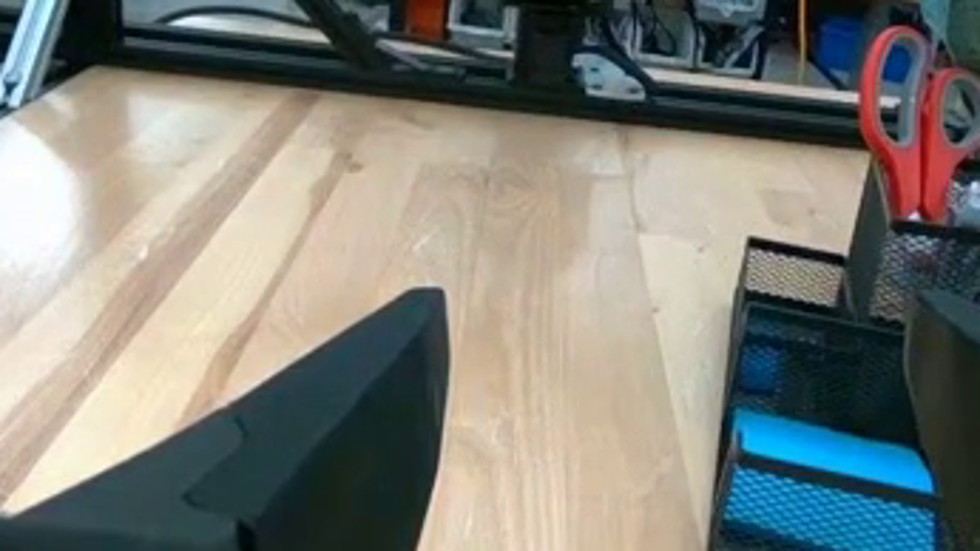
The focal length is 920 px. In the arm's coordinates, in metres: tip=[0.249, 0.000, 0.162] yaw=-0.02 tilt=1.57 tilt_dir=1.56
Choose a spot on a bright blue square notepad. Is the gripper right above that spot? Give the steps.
Bright blue square notepad: pixel (873, 532)
Going straight down, the gripper lands: below the picture
Gap right in the picture ≈ 0.112 m
Gap up in the picture ≈ 0.161 m
Picture right, in the arm's axes = (cos(yaw), sin(yaw)) = (cos(-0.02), sin(-0.02)) = (1.000, -0.020)
Picture up, in the arm's axes = (-sin(yaw), cos(yaw)) = (0.020, 1.000)
Move = gap right · picture right + gap up · picture up = 0.112 · (1.000, -0.020) + 0.161 · (0.020, 1.000) = (0.115, 0.159) m
Target = tip + move = (0.249, 0.000) + (0.115, 0.159) = (0.364, 0.159) m
Distance to move = √(0.115² + 0.159²) = 0.196 m
Lined up (within 0.02 m)? 0.196 ≥ 0.02, so no
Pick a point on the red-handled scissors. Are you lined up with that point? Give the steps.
Red-handled scissors: pixel (941, 109)
Going straight down, the gripper lands: below the picture
Gap right in the picture ≈ 0.165 m
Gap up in the picture ≈ 0.321 m
Picture right, in the arm's axes = (cos(yaw), sin(yaw)) = (cos(-0.02), sin(-0.02)) = (1.000, -0.020)
Picture up, in the arm's axes = (-sin(yaw), cos(yaw)) = (0.020, 1.000)
Move = gap right · picture right + gap up · picture up = 0.165 · (1.000, -0.020) + 0.321 · (0.020, 1.000) = (0.171, 0.318) m
Target = tip + move = (0.249, 0.000) + (0.171, 0.318) = (0.420, 0.318) m
Distance to move = √(0.171² + 0.318²) = 0.361 m
Lined up (within 0.02 m)? 0.361 ≥ 0.02, so no
